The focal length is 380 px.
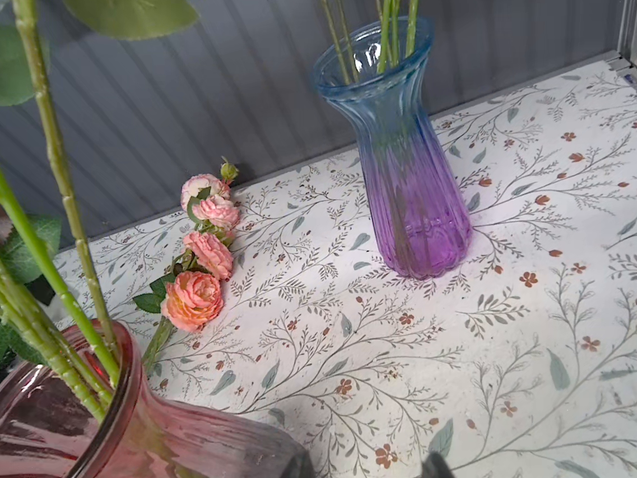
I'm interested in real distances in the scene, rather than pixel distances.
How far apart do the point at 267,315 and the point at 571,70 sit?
55.5 centimetres

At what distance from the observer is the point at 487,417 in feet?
0.952

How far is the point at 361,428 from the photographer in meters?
0.333

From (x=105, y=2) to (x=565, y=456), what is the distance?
0.356 meters

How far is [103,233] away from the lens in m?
0.817

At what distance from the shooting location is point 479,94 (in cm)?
60.5

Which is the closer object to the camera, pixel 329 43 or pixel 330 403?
pixel 330 403

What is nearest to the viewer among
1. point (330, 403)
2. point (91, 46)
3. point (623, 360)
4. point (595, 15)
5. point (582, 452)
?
point (582, 452)

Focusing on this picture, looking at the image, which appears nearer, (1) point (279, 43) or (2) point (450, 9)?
(2) point (450, 9)

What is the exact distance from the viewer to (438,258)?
36.9cm

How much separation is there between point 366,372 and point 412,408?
0.060 meters

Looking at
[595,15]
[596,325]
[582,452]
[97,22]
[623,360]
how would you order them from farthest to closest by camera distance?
1. [595,15]
2. [596,325]
3. [623,360]
4. [582,452]
5. [97,22]

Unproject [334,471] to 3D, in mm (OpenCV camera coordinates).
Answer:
(15, 191, 320)

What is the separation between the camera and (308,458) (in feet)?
1.075

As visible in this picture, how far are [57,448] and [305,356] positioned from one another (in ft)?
0.759

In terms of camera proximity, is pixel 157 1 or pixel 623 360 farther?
pixel 623 360

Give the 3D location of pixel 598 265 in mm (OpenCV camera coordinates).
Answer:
(267, 24, 327)

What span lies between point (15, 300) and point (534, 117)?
56.5cm

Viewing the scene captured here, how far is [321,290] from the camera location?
463 mm

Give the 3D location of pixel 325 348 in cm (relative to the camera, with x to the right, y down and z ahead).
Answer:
(0.9, 11.2, 40.8)

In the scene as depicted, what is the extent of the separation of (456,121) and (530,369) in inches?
15.06

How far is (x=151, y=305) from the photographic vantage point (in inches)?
21.05

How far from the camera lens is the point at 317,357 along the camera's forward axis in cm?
40.4
